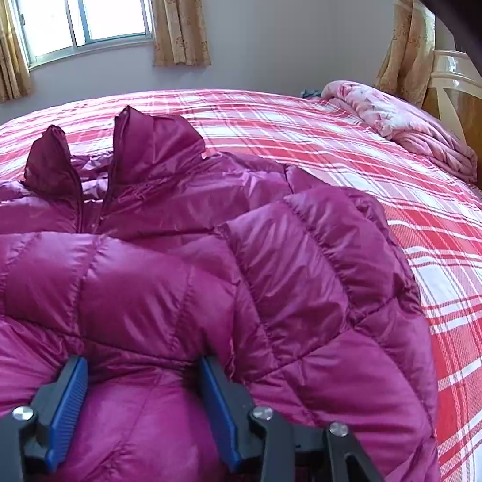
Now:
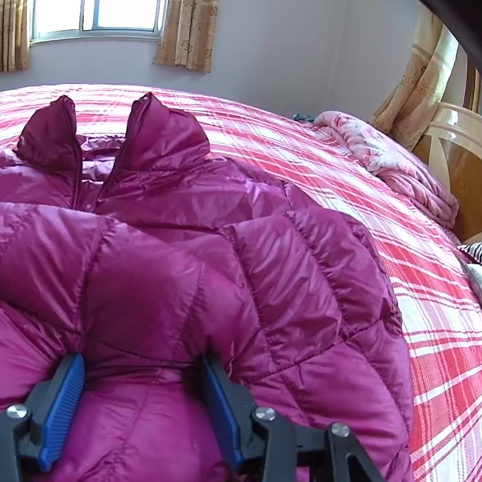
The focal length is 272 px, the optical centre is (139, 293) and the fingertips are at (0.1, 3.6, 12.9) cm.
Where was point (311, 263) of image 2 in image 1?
[310, 246]
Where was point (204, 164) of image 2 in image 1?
[200, 164]
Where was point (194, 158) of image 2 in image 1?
[190, 158]
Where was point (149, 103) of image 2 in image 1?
[129, 116]
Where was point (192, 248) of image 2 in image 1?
[188, 252]
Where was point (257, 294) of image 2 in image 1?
[253, 289]
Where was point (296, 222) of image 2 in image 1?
[293, 206]
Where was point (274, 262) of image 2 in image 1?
[269, 252]
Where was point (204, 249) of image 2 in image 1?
[200, 250]
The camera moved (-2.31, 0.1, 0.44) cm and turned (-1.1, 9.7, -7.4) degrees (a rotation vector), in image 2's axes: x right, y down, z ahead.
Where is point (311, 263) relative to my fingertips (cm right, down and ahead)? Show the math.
Match in image 1: (310, 246)
Lens distortion: large, but it mostly cancels out here
Without the rotation = (310, 246) rotated by (1.1, -9.7, 7.4) degrees = (256, 263)
Parallax in x = 256 - 311 = -55 px
Pixels from centre = 256 - 139 = 117 px
Depth = (focal length · move right - pixels from centre · move ahead) / parallax = (272 · (-2.31) - 117 · 0.44) / (-55) = (-628.32 - 51.48) / (-55) = -679.8 / (-55) = 12.4 cm
Right of the camera ≈ 9.2 cm
Down from the camera ≈ -1.6 cm
From the fingertips = (right, down, depth) - fingertips = (9.2, -1.6, 12.4) - (0.1, 3.6, 12.9) = (9.1, -5.2, -0.5) cm
Would the fingertips close on that exact spot? no
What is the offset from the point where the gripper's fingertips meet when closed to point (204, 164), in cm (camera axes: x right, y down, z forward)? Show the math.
Match in image 1: (200, 164)
Lens distortion: large, but it mostly cancels out here
Without the rotation = (200, 164) rotated by (1.1, -9.7, 7.4) degrees = (169, 167)
Parallax in x = 169 - 204 = -35 px
Pixels from centre = 169 - 139 = 30 px
Depth = (focal length · move right - pixels from centre · move ahead) / parallax = (272 · (-2.31) - 30 · 0.44) / (-35) = (-628.32 - 13.2) / (-35) = -641.52 / (-35) = 18.3 cm
Right of the camera ≈ 4.9 cm
Down from the camera ≈ -9.6 cm
From the fingertips = (right, down, depth) - fingertips = (4.9, -9.6, 18.3) - (0.1, 3.6, 12.9) = (4.8, -13.2, 5.4) cm
Would the fingertips close on that exact spot? no
